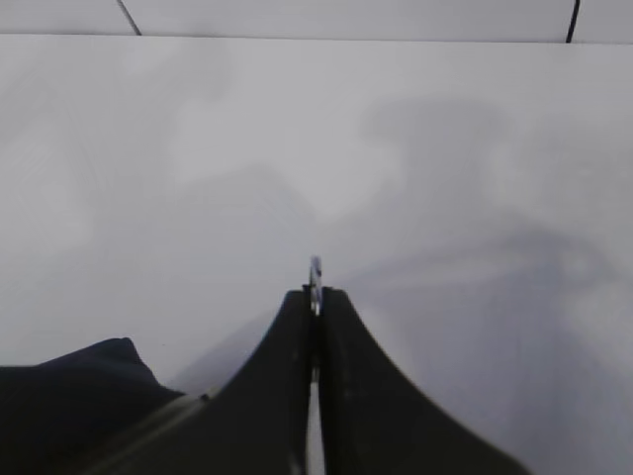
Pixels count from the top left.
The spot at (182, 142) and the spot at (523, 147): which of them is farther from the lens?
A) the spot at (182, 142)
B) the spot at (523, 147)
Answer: A
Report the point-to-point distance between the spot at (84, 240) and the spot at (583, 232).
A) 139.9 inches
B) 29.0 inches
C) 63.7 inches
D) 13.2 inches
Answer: D
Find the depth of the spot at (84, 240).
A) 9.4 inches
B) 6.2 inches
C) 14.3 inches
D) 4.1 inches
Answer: C
